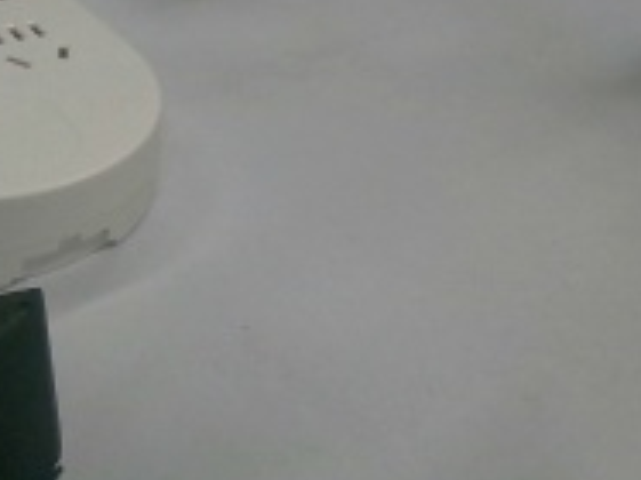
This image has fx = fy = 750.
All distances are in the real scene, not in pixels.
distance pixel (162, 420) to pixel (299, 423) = 1.3 inches
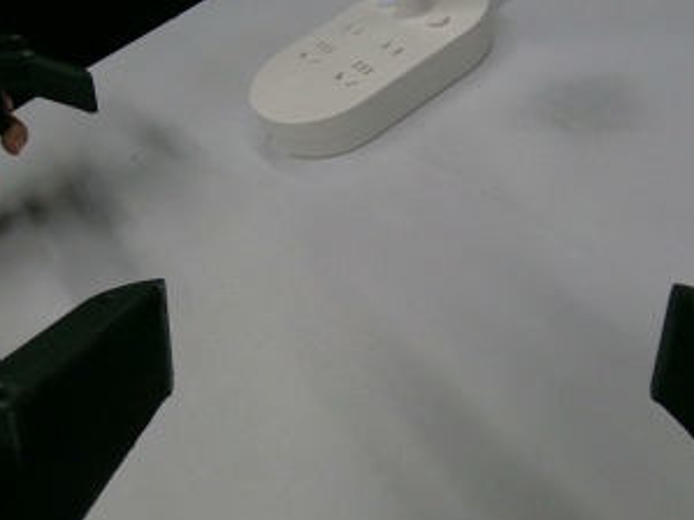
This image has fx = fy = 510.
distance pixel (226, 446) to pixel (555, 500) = 5.4 inches
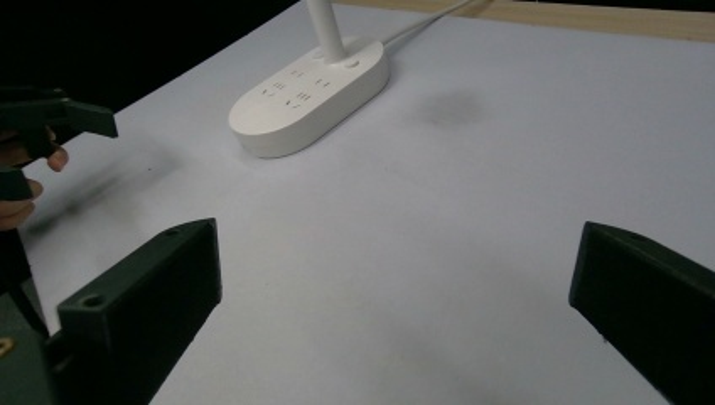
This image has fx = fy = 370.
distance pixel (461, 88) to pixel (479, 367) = 9.7 inches
